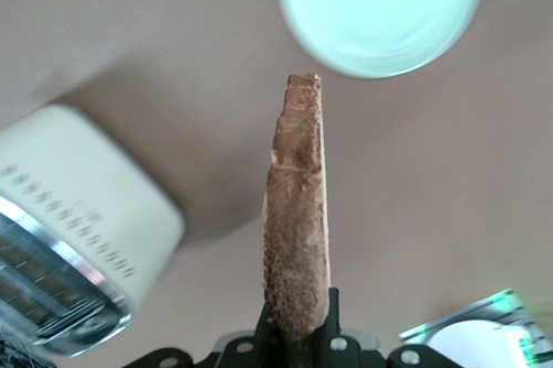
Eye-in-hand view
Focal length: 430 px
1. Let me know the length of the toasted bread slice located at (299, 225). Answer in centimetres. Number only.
8.5
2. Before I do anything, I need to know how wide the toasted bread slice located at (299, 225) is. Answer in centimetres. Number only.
1.9
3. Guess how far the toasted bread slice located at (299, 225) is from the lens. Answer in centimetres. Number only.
12.5
